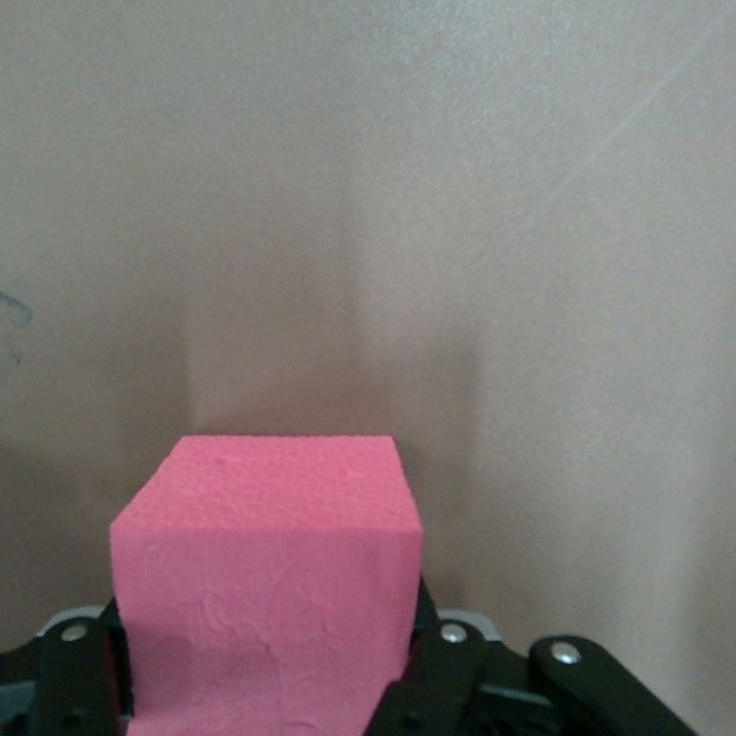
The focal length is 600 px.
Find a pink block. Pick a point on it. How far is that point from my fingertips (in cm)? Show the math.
Where the fingertips would meet: pixel (280, 599), depth ≈ 16.4 cm
Pink block: pixel (267, 552), depth ≈ 11.3 cm
Forward = object depth − fingertip depth = 11.3 − 16.4 = -5.1 cm
Right of the fingertips ≈ 0.1 cm
Down from the fingertips ≈ -2.8 cm
Straight-line distance = √(forward² + right² + down²) = √((-5.1)² + 0.1² + (-2.8)²) = 5.8 cm
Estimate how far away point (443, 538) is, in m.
0.171
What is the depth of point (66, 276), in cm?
16.3
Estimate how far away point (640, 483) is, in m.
0.164
